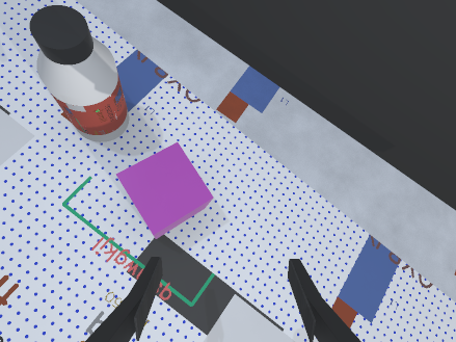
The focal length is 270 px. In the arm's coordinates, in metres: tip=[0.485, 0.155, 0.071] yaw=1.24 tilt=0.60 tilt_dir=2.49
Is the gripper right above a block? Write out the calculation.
Block: at (165, 189)
Spot straight below the gripper: (200, 262)
Error right in the picture ≈ -0.034 m
Error up in the picture ≈ 0.052 m
Picture right, in the arm's axes = (cos(yaw), sin(yaw)) = (cos(1.24), sin(1.24)) = (0.325, 0.946)
Picture up, in the arm's axes = (-sin(yaw), cos(yaw)) = (-0.946, 0.325)
Move = error right * picture right + error up * picture up = -0.034 * (0.325, 0.946) + 0.052 * (-0.946, 0.325) = (-0.060, -0.015) m
Target = tip + move = (0.485, 0.155) + (-0.060, -0.015) = (0.425, 0.140) m
Length of the move = sqrt((-0.060)^2 + (-0.015)^2) = 0.062 m
Lined up (within 0.02 m)? 0.062 >= 0.02, so no
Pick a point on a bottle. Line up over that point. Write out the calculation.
Bottle: at (79, 73)
Spot straight below the gripper: (200, 262)
Error right in the picture ≈ -0.091 m
Error up in the picture ≈ 0.115 m
Picture right, in the arm's axes = (cos(yaw), sin(yaw)) = (cos(1.24), sin(1.24)) = (0.325, 0.946)
Picture up, in the arm's axes = (-sin(yaw), cos(yaw)) = (-0.946, 0.325)
Move = error right * picture right + error up * picture up = -0.091 * (0.325, 0.946) + 0.115 * (-0.946, 0.325) = (-0.138, -0.049) m
Target = tip + move = (0.485, 0.155) + (-0.138, -0.049) = (0.347, 0.106) m
Length of the move = sqrt((-0.138)^2 + (-0.049)^2) = 0.146 m
Already lined up (within 0.02 m)? 0.146 >= 0.02, so no
